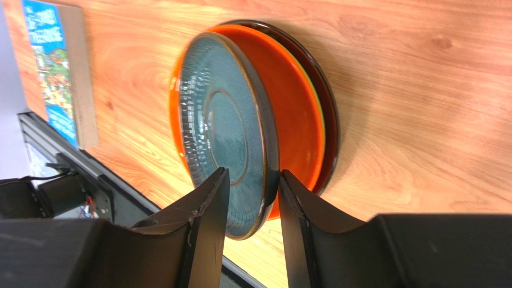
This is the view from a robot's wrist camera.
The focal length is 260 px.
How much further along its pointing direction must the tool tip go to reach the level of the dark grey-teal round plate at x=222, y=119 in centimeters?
4.3 cm

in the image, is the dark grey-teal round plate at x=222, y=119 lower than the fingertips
no

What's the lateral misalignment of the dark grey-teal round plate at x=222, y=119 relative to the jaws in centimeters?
2.0 cm left

